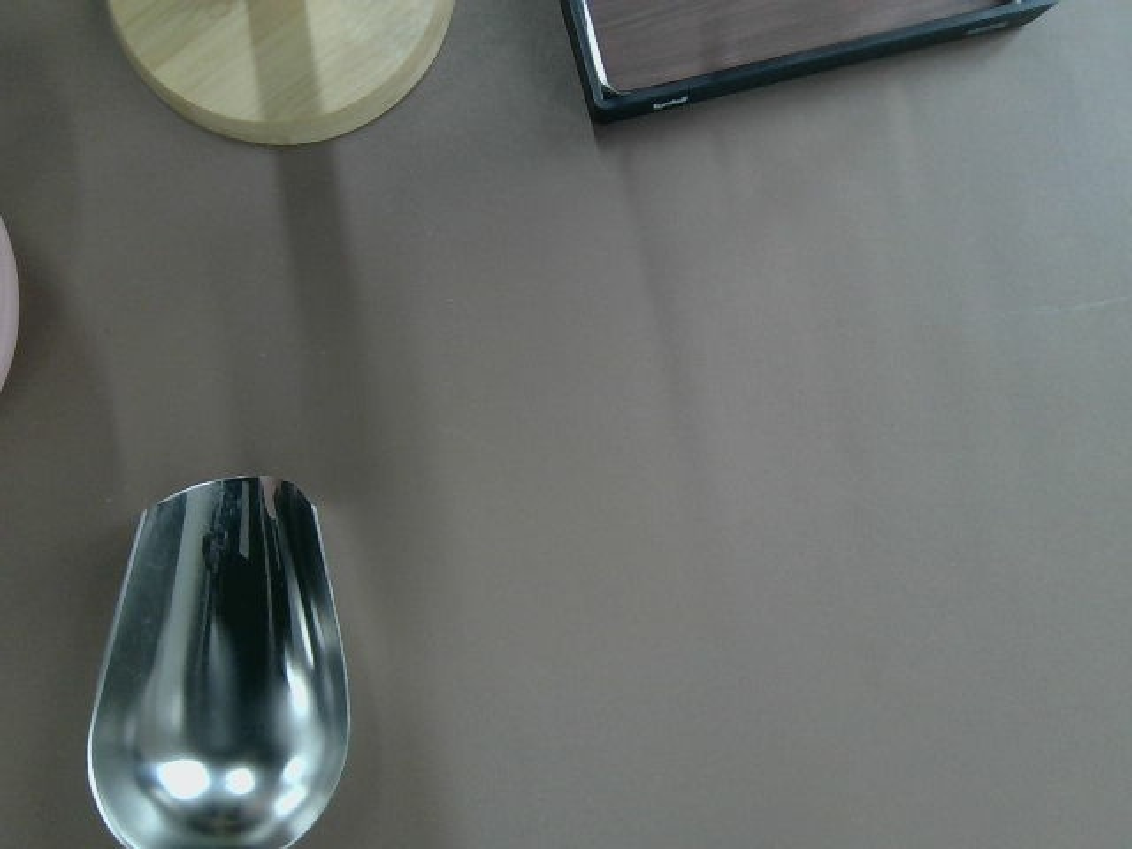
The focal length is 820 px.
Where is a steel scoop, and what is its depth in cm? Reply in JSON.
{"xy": [221, 708], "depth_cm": 31.7}
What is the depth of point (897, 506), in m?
0.360
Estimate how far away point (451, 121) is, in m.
0.361
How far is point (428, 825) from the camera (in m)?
0.345
